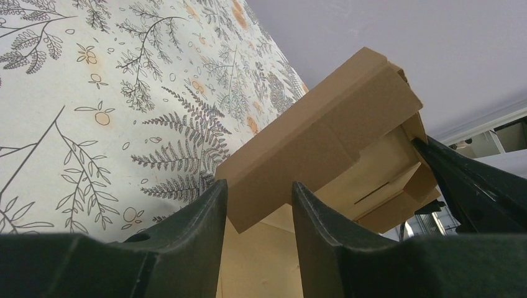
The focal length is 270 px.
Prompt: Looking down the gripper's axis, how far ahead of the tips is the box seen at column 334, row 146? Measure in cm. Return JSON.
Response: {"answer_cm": 1.7}

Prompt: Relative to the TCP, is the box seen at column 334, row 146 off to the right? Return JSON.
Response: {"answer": true}

